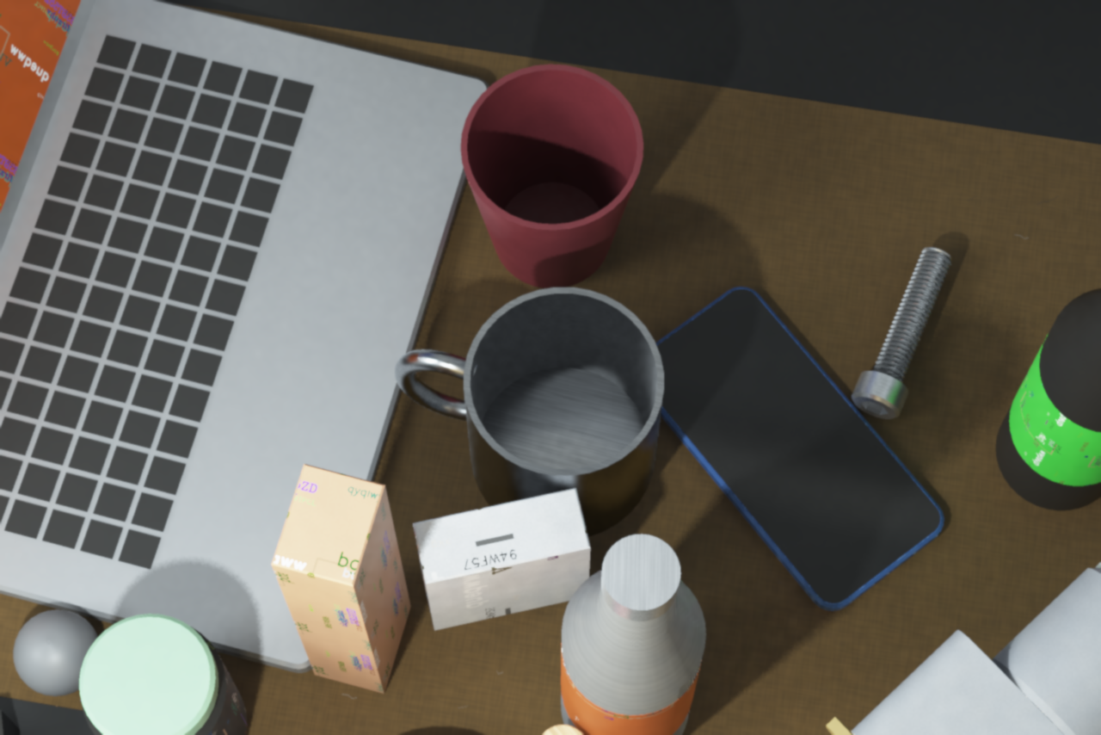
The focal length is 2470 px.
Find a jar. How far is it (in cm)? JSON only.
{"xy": [158, 682], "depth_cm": 105.6}
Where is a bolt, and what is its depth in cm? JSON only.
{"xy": [902, 339], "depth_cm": 119.9}
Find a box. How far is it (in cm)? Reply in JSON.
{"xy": [343, 577], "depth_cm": 98.0}
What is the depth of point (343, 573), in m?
0.981
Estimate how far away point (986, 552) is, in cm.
118.3
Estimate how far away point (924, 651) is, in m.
1.166
